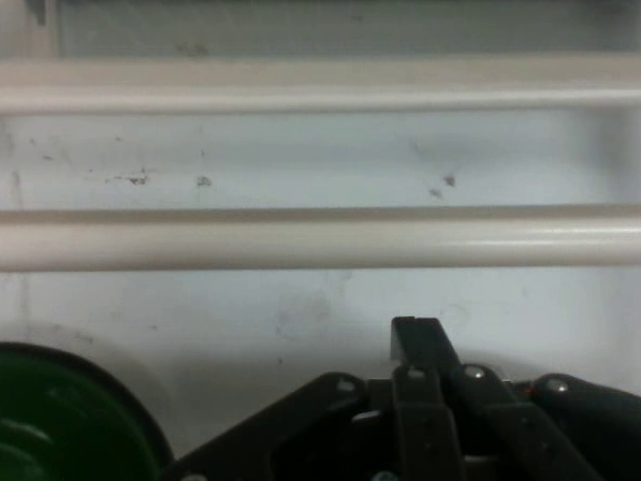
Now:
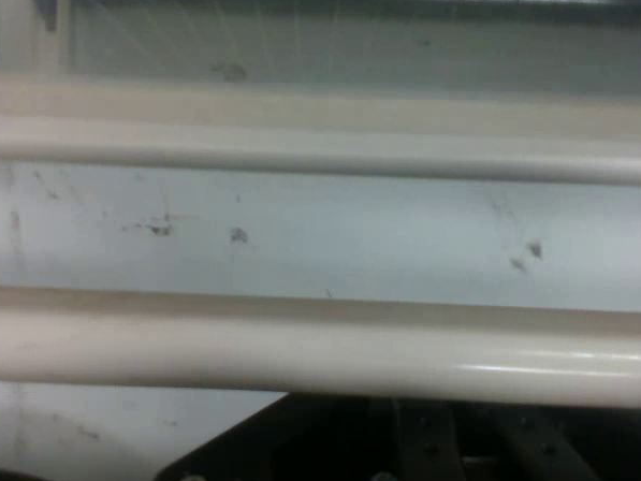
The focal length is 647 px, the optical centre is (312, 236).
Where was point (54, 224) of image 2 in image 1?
[49, 177]
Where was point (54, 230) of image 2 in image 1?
[49, 182]
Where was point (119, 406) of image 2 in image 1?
[109, 316]
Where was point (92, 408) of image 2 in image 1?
[87, 319]
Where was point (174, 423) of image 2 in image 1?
[154, 327]
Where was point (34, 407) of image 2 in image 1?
[39, 320]
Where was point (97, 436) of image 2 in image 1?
[91, 341]
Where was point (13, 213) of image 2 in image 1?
[14, 169]
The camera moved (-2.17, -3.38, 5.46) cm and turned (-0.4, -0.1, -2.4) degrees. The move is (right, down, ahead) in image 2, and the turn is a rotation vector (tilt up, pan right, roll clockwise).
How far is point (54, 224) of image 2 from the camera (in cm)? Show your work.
In image 1: (49, 177)
Lens distortion: small
Without the rotation = (49, 177) rotated by (0.4, 0.1, 2.4) degrees = (53, 162)
Parallax in y = 162 - 224 = -62 px
Pixels from centre = 162 - 236 = -74 px
Depth = (focal length * move down - pixels from centre * move ahead) / parallax = (647 * (-3.38) - (-74) * 5.46) / (-62) = (-2186.86 - (-404.04)) / (-62) = -1782.82 / (-62) = 28.8 cm
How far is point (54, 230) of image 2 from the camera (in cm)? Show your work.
In image 1: (49, 182)
Lens distortion: small
Without the rotation = (49, 182) rotated by (0.4, 0.1, 2.4) degrees = (53, 167)
Parallax in y = 167 - 230 = -63 px
Pixels from centre = 167 - 236 = -69 px
Depth = (focal length * move down - pixels from centre * move ahead) / parallax = (647 * (-3.38) - (-69) * 5.46) / (-63) = (-2186.86 - (-376.74)) / (-63) = -1810.12 / (-63) = 28.7 cm
